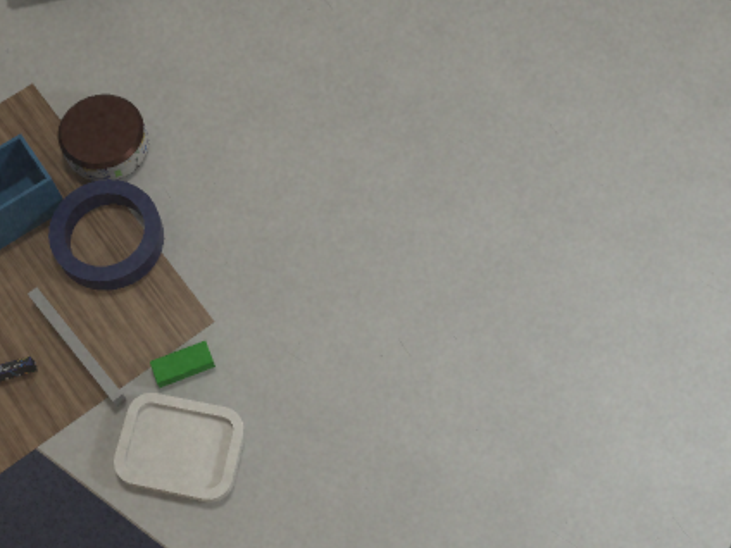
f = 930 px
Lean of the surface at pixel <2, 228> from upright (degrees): 0
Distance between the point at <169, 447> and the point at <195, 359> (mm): 80
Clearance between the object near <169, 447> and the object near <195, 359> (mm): 9
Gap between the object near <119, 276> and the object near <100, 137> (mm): 8
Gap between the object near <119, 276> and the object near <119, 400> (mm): 29
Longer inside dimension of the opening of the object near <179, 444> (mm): 87
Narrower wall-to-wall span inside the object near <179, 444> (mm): 63
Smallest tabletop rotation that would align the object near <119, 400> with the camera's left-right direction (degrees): 48
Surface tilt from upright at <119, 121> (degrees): 90
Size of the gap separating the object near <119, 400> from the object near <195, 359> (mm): 31
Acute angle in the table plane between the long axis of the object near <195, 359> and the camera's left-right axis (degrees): 23
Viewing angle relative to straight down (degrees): 22
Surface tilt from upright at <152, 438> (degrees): 90
